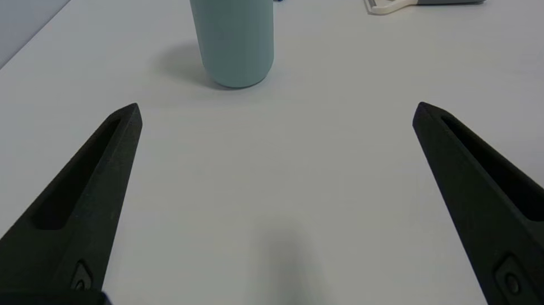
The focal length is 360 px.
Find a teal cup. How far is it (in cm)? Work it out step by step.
Location: (231, 17)
Edges: (194, 23), (273, 15)
Size in pixels = sqrt((273 - 194)^2 + (23 - 15)^2) = 79 px
True size ≈ 6.7 cm
Distance = focal length * true size / size in pixels = 360 * 6.7 / 79 = 30.5 cm
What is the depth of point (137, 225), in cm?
23.0
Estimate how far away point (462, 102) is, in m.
0.30
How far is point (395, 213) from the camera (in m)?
0.22
